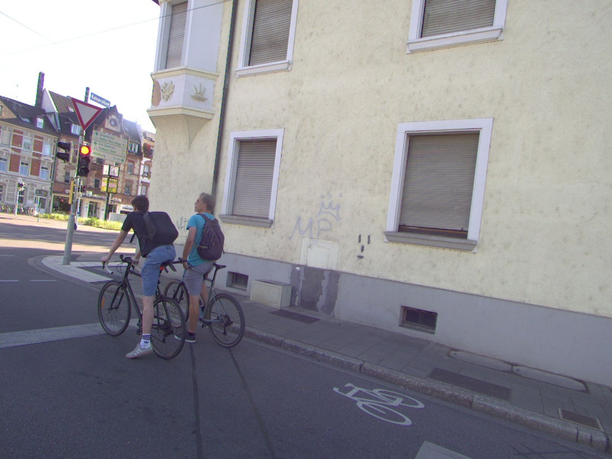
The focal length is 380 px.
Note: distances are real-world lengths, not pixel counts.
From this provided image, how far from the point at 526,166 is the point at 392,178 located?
2072 millimetres

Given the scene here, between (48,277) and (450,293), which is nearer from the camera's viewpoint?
(450,293)

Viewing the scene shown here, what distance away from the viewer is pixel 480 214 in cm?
616

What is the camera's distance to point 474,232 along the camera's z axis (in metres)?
6.17

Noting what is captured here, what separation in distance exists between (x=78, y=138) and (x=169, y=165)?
56637 mm

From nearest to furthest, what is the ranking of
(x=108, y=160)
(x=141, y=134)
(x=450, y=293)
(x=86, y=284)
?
(x=450, y=293)
(x=86, y=284)
(x=108, y=160)
(x=141, y=134)

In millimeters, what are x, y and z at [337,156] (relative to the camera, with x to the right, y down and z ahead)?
(622, -1376, 7478)

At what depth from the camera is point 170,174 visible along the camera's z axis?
9.90 meters

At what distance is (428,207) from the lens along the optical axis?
6.71 m

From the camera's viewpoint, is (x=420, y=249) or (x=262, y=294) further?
(x=262, y=294)

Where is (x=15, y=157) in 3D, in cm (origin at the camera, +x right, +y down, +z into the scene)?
(-3873, -923, 4949)

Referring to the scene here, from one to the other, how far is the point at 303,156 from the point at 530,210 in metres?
4.19

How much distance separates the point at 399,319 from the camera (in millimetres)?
6563

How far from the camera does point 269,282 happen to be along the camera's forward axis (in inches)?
306

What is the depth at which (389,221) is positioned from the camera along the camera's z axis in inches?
271

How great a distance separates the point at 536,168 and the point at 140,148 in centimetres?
6998

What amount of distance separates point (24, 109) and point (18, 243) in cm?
5247

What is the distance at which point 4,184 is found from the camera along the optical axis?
160 feet

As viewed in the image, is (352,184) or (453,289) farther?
(352,184)

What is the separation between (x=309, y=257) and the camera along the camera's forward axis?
765 centimetres

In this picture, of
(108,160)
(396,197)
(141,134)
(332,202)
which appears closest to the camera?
(396,197)

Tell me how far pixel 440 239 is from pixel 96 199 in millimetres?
61882

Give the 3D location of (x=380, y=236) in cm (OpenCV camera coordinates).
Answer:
(136, 13, 696)
